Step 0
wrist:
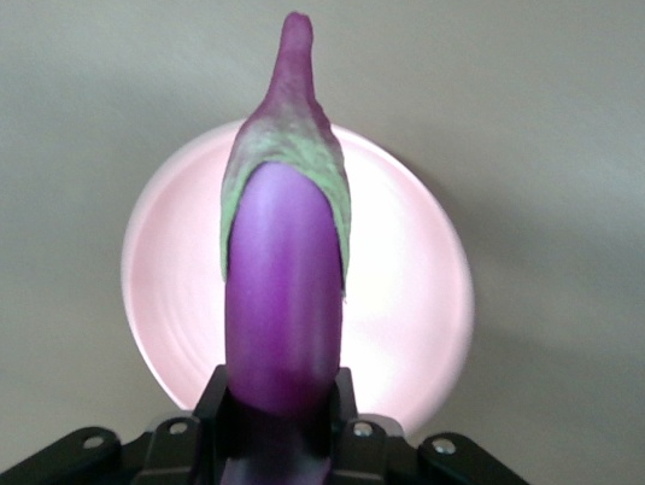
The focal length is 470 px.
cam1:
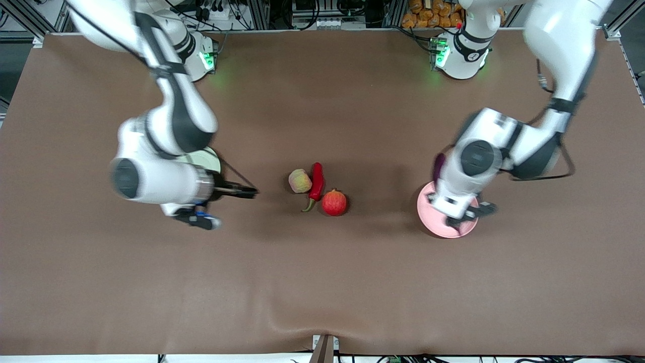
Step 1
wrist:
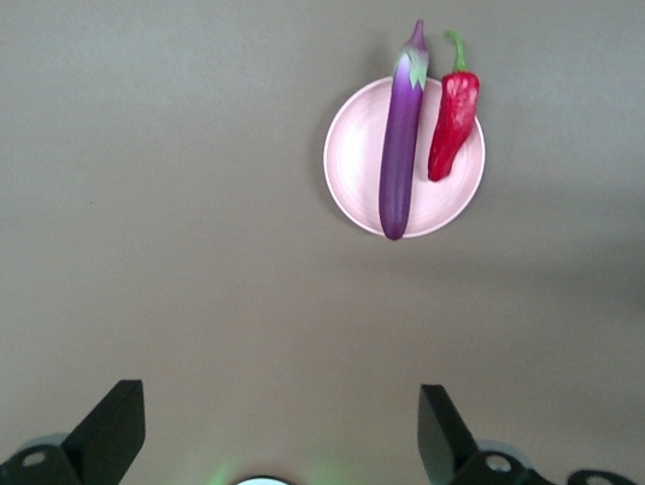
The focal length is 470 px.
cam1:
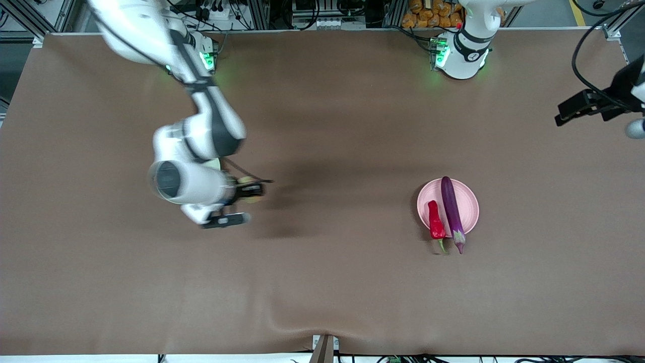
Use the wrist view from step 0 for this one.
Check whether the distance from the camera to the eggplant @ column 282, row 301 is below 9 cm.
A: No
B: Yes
A
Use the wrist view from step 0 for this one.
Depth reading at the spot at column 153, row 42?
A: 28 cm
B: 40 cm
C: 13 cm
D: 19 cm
A
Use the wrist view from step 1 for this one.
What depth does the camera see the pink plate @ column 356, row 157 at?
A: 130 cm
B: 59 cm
B
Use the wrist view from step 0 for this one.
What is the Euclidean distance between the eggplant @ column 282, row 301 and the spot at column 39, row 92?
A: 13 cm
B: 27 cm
B
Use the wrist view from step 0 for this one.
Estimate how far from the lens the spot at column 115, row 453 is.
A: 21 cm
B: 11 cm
B
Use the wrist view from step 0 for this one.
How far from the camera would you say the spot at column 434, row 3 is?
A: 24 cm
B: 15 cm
A
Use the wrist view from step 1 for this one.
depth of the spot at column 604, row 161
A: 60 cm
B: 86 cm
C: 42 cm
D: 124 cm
A
